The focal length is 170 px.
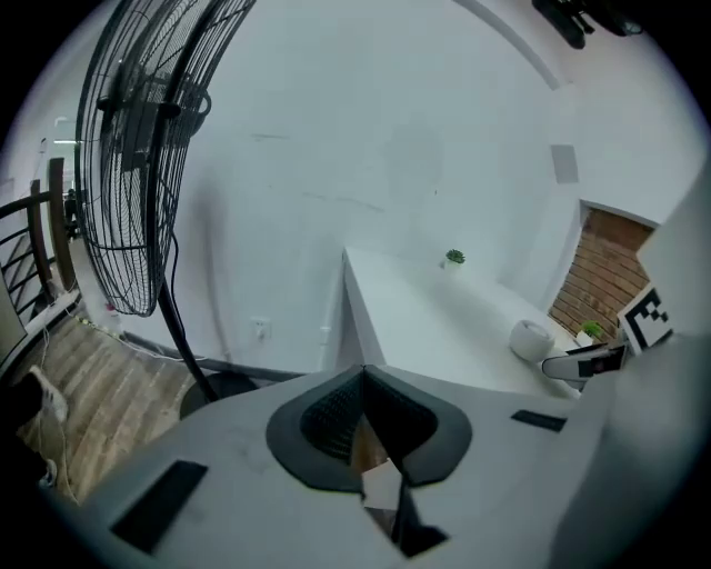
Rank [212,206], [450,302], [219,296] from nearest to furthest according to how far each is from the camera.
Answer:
[450,302]
[212,206]
[219,296]

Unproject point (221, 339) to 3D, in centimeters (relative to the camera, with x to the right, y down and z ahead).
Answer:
(-60.9, 23.8, 61.0)

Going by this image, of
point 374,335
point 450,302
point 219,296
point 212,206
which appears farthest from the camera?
point 219,296

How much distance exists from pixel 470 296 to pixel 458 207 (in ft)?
1.118

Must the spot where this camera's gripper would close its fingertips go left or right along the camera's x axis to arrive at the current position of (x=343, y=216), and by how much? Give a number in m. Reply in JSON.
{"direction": "left", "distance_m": 0.052}

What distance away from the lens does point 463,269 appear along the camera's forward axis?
2.128 ft

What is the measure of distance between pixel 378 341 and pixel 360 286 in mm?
134

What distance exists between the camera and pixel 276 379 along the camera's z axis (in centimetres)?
77.0

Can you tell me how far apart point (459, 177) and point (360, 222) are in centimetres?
39.6

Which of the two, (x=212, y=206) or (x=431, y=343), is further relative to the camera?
(x=212, y=206)

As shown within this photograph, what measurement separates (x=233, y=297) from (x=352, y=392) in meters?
0.640

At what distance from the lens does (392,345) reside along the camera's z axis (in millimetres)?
193

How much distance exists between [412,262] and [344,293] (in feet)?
0.834

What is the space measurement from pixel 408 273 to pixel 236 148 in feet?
2.019

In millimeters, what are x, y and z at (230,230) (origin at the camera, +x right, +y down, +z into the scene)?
(-401, -176, 440)

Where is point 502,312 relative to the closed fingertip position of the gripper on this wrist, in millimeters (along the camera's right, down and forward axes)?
(379, 18, 257)

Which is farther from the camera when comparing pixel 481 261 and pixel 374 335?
pixel 481 261

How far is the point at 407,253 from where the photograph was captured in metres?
0.576

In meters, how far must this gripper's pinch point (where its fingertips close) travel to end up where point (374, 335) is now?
0.097

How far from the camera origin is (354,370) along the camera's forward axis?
0.321ft

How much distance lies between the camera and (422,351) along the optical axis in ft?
0.634

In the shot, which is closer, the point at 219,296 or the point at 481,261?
the point at 219,296

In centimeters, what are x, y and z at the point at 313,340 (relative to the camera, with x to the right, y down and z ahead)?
(-18.9, 23.1, 68.2)

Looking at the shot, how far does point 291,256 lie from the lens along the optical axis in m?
0.513

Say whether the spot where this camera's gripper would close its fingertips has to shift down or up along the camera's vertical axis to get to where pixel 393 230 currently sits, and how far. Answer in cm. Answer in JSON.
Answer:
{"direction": "up", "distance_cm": 23.7}

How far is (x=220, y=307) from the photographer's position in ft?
1.786

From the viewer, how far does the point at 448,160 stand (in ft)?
1.469
